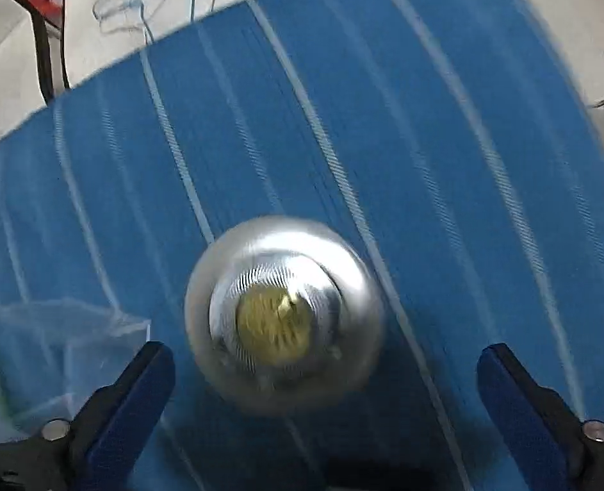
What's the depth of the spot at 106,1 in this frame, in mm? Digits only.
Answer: 538
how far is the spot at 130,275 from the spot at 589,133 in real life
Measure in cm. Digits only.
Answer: 24.3
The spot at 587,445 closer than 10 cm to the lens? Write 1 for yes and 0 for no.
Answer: 1
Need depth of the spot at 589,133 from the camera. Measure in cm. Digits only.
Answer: 15.3
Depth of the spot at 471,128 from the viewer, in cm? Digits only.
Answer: 16.3
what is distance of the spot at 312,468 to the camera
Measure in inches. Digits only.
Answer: 6.7
